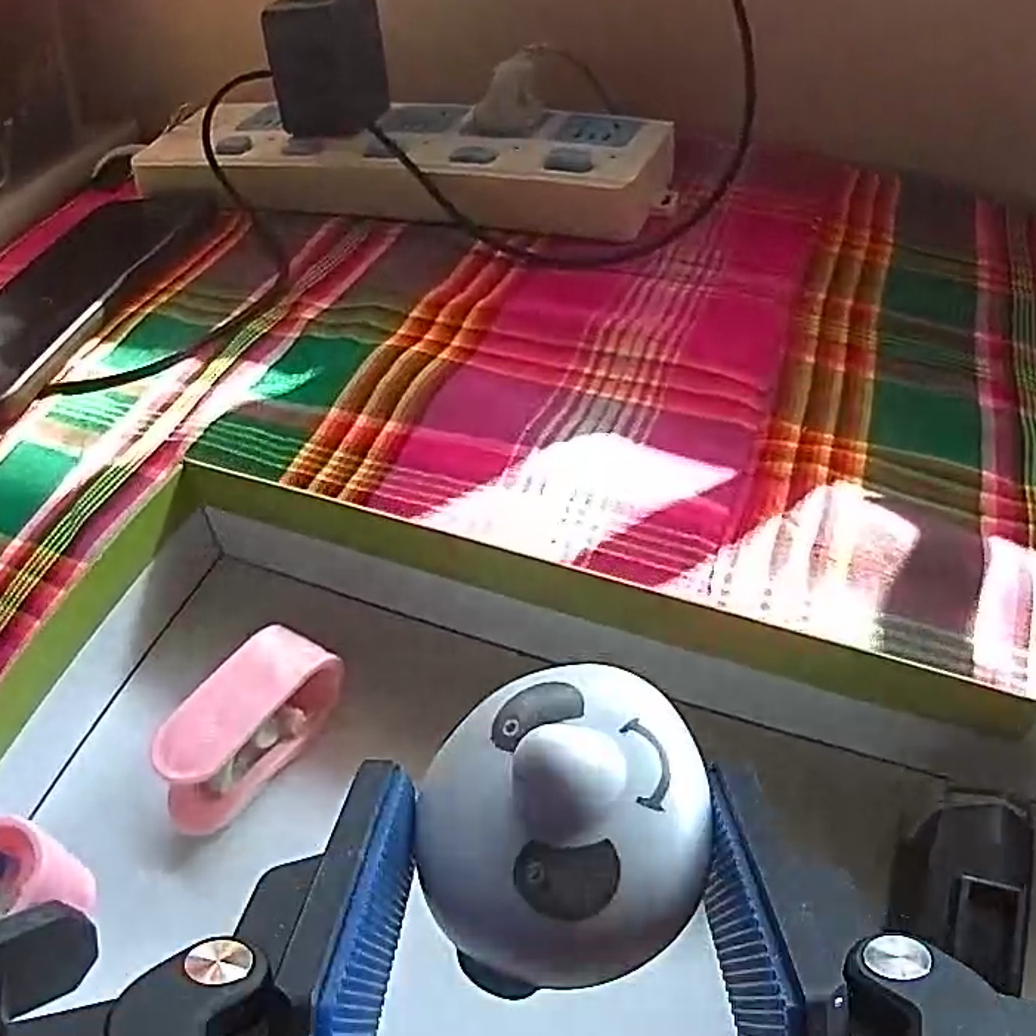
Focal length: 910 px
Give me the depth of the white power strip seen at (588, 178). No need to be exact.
32 centimetres
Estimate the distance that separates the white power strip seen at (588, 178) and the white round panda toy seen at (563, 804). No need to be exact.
28 centimetres
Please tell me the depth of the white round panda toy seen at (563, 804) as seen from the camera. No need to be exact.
10 centimetres
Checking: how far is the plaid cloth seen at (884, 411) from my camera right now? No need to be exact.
27 centimetres
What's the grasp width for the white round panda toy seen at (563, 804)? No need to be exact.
4 centimetres
